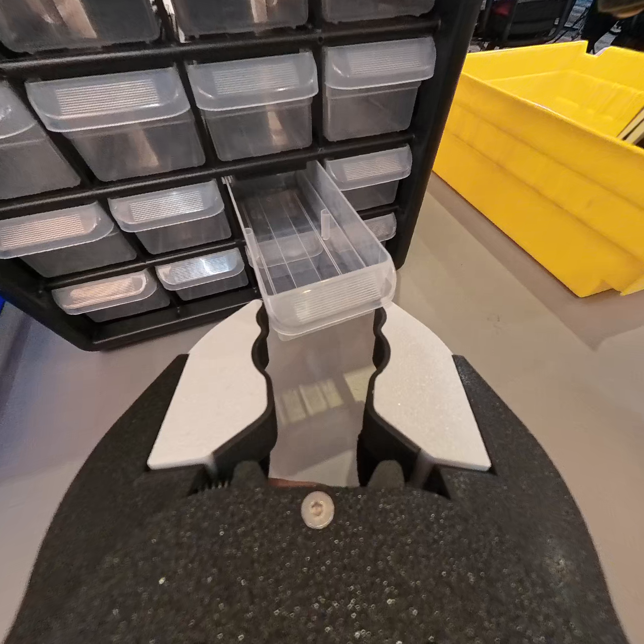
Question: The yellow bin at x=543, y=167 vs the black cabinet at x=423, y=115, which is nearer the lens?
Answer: black cabinet

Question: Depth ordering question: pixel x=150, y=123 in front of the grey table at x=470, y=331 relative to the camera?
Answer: yep

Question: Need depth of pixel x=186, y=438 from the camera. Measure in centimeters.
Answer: 6.5

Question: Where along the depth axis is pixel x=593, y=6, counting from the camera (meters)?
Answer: 2.284

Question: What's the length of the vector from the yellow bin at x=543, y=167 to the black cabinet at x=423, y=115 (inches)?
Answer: 5.5

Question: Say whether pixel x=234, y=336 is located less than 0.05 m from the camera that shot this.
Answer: nope

